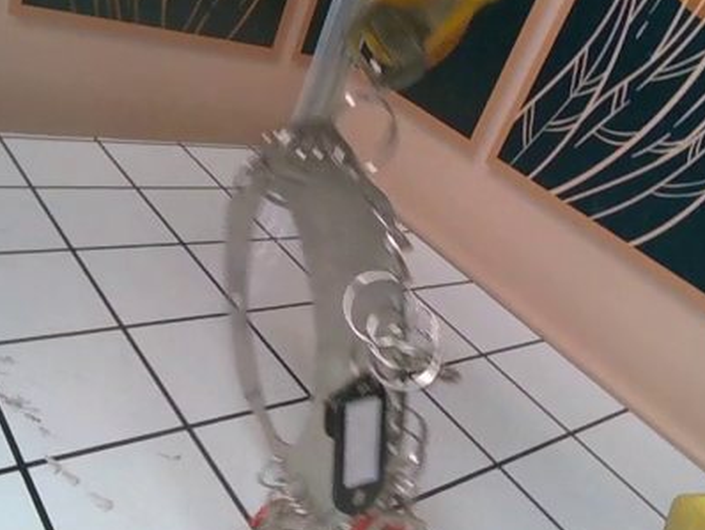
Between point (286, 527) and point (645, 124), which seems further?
point (645, 124)

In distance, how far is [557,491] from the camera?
502 mm

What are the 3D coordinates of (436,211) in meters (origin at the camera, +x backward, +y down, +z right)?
(-0.842, -0.063, 0.099)

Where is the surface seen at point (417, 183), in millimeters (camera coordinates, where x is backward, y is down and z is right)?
(-861, -98, 77)

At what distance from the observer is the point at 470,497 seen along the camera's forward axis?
462mm

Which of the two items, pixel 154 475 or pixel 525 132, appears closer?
pixel 154 475

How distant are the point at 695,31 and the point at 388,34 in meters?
0.530

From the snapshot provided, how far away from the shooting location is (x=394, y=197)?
0.891m

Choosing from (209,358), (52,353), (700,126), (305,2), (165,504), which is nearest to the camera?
(165,504)

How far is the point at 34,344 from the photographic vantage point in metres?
0.431

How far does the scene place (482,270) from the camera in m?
0.798

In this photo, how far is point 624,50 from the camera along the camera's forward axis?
67.4 cm

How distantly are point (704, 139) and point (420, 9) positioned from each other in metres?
0.515

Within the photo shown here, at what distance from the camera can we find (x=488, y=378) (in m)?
0.599

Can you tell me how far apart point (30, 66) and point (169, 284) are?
320mm

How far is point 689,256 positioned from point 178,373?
1.510ft

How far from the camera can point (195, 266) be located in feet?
1.903

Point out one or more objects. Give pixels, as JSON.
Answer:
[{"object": "ring", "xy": [247, 321]}, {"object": "dark tag", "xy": [351, 451]}]
